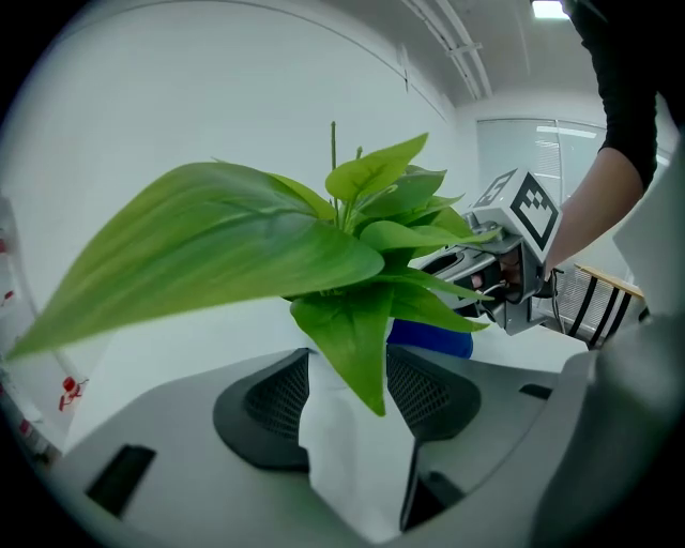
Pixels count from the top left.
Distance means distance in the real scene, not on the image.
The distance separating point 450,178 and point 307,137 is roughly 179.0 centimeters.
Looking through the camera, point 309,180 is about 67.2 centimeters away.
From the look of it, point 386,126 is 83.7 centimeters from the camera.
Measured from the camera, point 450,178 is 155.4 centimeters away.
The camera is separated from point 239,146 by 46.0 centimeters.
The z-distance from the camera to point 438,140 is 125.1 centimeters.
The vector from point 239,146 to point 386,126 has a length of 92.1 centimeters.
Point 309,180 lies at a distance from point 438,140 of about 158.6 centimeters.
